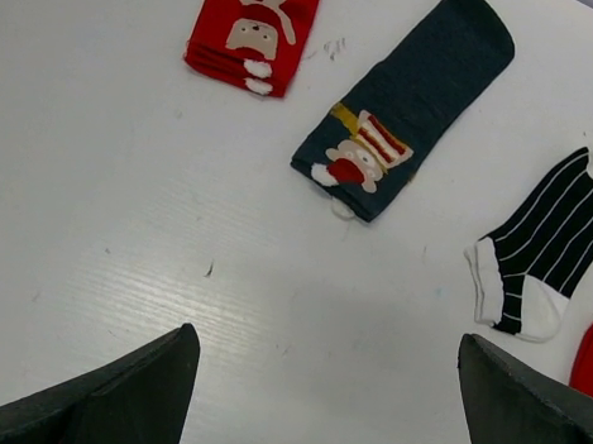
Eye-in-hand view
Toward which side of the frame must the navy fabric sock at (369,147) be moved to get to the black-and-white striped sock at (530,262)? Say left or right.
Right
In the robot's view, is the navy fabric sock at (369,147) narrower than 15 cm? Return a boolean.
True
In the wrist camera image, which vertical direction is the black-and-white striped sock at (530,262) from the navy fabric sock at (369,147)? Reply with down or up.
Down
